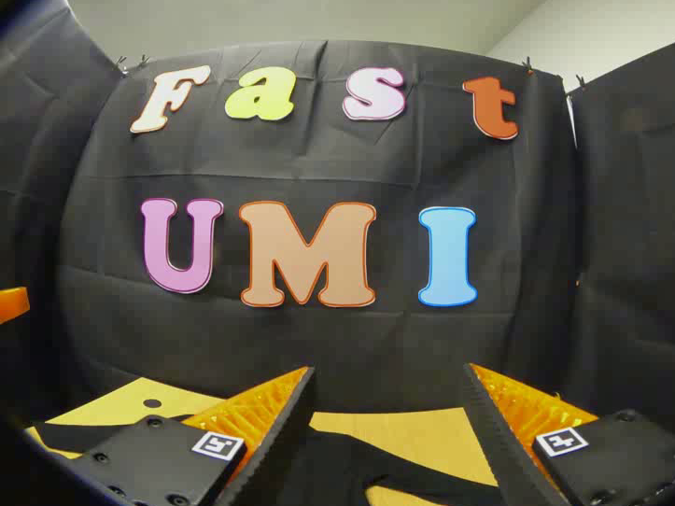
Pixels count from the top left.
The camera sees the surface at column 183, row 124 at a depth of 0.83 m.
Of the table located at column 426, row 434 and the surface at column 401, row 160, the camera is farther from the surface at column 401, row 160.
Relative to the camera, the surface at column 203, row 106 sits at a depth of 0.83 m.
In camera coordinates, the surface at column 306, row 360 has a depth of 0.74 m.
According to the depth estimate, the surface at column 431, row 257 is 0.77 m from the camera.
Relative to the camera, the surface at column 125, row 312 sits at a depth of 0.76 m.
